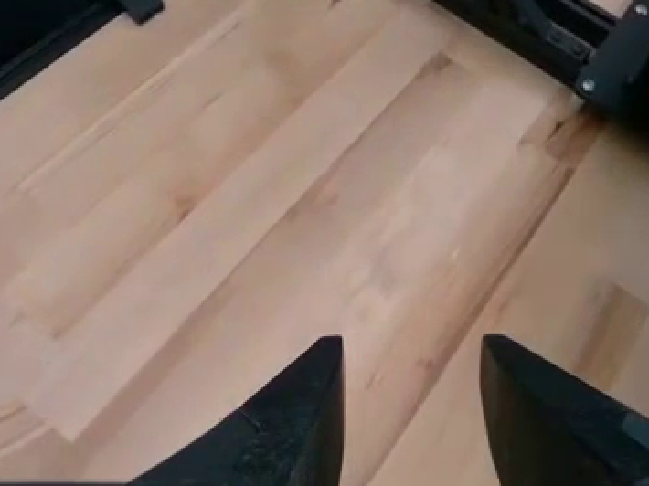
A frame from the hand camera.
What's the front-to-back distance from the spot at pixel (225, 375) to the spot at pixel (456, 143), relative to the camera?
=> Just about 8.5 centimetres.
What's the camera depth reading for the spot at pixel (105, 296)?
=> It's about 35.5 centimetres away.
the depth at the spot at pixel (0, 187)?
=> 38.0 centimetres from the camera.
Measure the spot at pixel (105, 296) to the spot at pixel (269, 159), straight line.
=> Around 13.7 centimetres.
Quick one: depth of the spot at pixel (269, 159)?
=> Somewhere near 40.6 centimetres.
